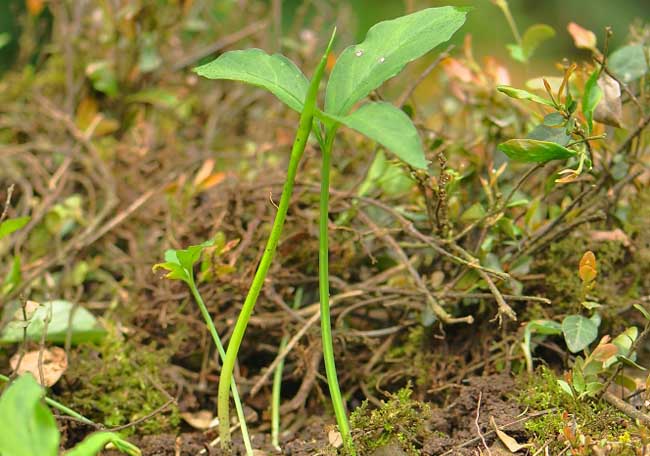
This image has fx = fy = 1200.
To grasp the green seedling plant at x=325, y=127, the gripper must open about 7.6 centimetres.
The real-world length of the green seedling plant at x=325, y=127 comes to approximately 13.7 centimetres.
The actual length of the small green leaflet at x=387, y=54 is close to 4.9 centimetres.
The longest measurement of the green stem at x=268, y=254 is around 13.7 centimetres.
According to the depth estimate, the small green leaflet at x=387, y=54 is 36.6 centimetres from the camera.
